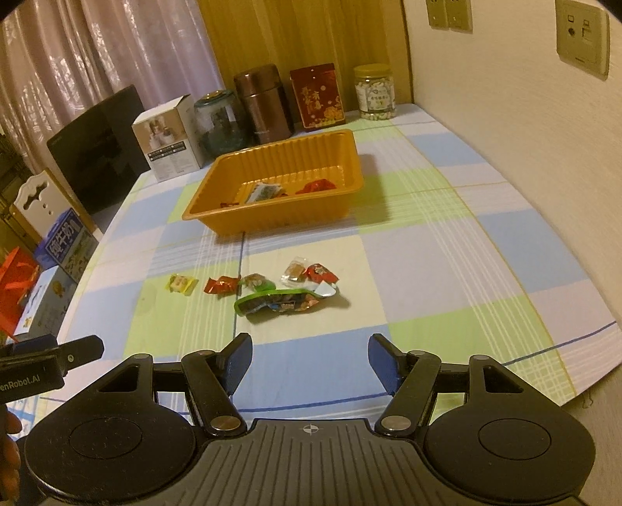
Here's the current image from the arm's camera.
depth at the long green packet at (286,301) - 13 in.
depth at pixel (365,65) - 24 in.
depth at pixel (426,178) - 18 in.
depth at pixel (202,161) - 27 in.
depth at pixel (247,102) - 24 in.
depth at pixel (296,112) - 27 in.
